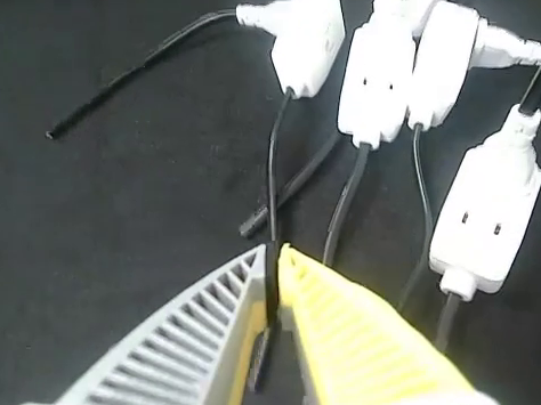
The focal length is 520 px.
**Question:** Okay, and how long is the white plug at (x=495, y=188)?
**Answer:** roughly 66mm

